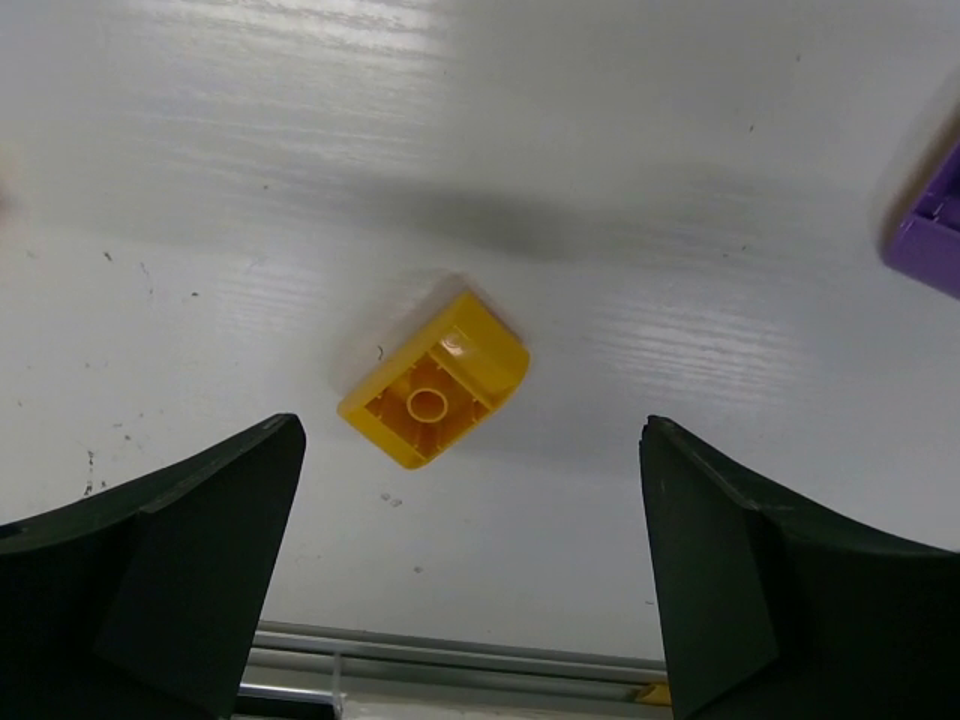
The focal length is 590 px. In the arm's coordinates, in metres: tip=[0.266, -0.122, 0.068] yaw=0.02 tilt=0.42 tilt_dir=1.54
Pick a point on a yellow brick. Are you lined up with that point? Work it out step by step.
Yellow brick: at (435, 383)
Spot straight below the gripper: (458, 366)
Offset right in the picture ≈ -0.007 m
Offset up in the picture ≈ -0.007 m
Picture right, in the arm's axes = (cos(yaw), sin(yaw)) = (cos(0.02), sin(0.02)) = (1.000, 0.020)
Picture up, in the arm's axes = (-sin(yaw), cos(yaw)) = (-0.020, 1.000)
Move = offset right × picture right + offset up × picture up = -0.007 × (1.000, 0.020) + (-0.007) × (-0.020, 1.000) = (-0.007, -0.007) m
New position = tip + move = (0.266, -0.122) + (-0.007, -0.007) = (0.259, -0.129) m
Distance to move = √((-0.007)² + (-0.007)²) = 0.010 m
Lined up (within 0.02 m)? 0.010 < 0.02, so yes
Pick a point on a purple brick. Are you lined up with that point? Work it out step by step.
Purple brick: at (933, 225)
Spot straight below the gripper: (458, 366)
Offset right in the picture ≈ 0.143 m
Offset up in the picture ≈ 0.041 m
Picture right, in the arm's axes = (cos(yaw), sin(yaw)) = (cos(0.02), sin(0.02)) = (1.000, 0.020)
Picture up, in the arm's axes = (-sin(yaw), cos(yaw)) = (-0.020, 1.000)
Move = offset right × picture right + offset up × picture up = 0.143 × (1.000, 0.020) + 0.041 × (-0.020, 1.000) = (0.142, 0.044) m
New position = tip + move = (0.266, -0.122) + (0.142, 0.044) = (0.408, -0.078) m
Distance to move = √(0.142² + 0.044²) = 0.149 m
Lined up (within 0.02 m)? 0.149 ≥ 0.02, so no
